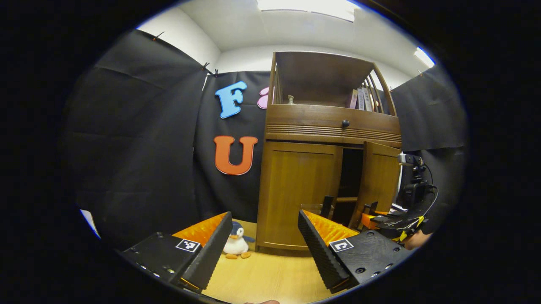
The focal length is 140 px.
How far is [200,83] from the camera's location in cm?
76.4

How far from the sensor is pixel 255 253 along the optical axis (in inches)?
17.41

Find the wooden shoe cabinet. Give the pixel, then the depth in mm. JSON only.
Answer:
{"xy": [329, 126], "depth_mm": 406}

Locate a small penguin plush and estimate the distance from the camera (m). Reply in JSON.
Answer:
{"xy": [236, 247], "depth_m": 0.398}

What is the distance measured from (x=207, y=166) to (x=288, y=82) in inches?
31.77

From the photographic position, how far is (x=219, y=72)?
3.211ft

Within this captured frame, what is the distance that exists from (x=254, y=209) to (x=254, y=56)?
6.430 feet

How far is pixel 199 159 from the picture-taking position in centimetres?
81.1

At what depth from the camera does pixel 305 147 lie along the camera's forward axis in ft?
1.36

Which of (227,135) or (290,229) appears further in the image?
(227,135)

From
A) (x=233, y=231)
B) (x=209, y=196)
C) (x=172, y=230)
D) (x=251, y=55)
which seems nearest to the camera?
(x=233, y=231)

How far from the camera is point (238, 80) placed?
918 mm

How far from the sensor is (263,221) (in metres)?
0.44

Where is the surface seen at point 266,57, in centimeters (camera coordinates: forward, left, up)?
(131.4, 3.0, 140.1)

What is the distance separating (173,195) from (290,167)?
68.7 cm

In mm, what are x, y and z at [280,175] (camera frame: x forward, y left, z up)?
(431, -36, -79)

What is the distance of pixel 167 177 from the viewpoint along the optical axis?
0.58 m

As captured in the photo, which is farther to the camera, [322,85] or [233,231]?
[322,85]

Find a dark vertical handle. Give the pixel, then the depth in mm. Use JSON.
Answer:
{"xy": [326, 206], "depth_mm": 383}

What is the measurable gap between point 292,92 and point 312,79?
165 mm

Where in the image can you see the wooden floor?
[270, 274]
